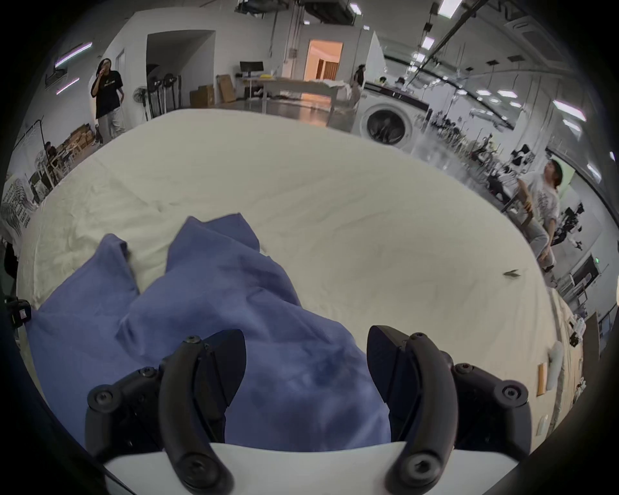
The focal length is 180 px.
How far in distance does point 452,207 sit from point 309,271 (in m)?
0.389

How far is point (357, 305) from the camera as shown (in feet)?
0.546

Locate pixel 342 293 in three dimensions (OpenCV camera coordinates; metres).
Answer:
(0.032, 0.044, 0.173)

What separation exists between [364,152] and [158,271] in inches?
19.98

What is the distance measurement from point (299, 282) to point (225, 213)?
134 millimetres

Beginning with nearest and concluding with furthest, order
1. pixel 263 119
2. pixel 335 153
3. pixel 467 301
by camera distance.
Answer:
1. pixel 467 301
2. pixel 335 153
3. pixel 263 119

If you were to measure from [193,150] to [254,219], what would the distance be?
0.315 m

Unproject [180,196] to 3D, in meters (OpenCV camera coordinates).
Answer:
(-0.200, -0.079, 0.231)

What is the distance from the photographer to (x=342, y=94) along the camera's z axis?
1.226m

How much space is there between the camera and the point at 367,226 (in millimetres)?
241

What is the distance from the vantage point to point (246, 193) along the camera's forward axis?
250 millimetres

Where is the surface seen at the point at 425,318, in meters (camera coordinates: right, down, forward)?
(0.125, 0.076, 0.164)

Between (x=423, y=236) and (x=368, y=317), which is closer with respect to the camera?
(x=368, y=317)

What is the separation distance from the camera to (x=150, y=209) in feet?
0.680

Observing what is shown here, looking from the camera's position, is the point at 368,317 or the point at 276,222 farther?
the point at 276,222

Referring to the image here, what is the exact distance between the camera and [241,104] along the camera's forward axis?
142.63 inches

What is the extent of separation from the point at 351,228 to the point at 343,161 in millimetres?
214

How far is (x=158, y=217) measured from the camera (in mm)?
201

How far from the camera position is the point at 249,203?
0.237 meters

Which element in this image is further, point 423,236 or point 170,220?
point 423,236

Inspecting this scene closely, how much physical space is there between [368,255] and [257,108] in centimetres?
466.8

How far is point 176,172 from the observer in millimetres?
275

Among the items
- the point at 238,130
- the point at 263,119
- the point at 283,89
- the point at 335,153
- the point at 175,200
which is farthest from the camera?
the point at 283,89
